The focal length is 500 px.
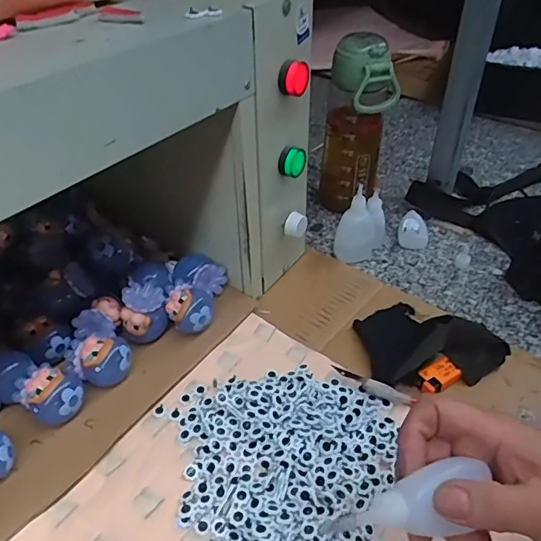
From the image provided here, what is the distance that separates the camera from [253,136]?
41.0 cm

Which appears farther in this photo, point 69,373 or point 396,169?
point 396,169

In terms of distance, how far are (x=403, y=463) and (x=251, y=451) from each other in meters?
0.162

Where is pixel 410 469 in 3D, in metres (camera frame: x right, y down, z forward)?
(0.072, 0.102, 0.255)

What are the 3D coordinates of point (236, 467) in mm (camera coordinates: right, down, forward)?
(-26, 151, 382)

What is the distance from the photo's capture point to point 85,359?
0.410 meters

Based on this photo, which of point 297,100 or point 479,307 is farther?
point 479,307

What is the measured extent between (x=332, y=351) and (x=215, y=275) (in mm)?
136

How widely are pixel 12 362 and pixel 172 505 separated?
0.580 feet

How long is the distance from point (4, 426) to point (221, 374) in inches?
7.03

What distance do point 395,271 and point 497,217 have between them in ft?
0.509

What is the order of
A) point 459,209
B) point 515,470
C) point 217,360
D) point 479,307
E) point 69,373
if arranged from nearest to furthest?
point 515,470, point 69,373, point 217,360, point 479,307, point 459,209

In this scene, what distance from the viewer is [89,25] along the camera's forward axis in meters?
0.325

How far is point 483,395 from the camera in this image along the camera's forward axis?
0.431 m

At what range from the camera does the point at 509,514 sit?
0.223 metres

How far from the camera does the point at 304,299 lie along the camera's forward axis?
526mm

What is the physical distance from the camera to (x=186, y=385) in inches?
17.33

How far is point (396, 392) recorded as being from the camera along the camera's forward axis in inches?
16.63

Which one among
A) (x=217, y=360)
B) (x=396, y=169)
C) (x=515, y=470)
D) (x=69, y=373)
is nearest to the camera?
(x=515, y=470)

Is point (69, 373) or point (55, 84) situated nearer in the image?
point (55, 84)

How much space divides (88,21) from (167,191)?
0.197 m

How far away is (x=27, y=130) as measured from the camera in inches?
9.95

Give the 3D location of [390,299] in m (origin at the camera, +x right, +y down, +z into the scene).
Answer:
(0.125, 0.030, 0.524)
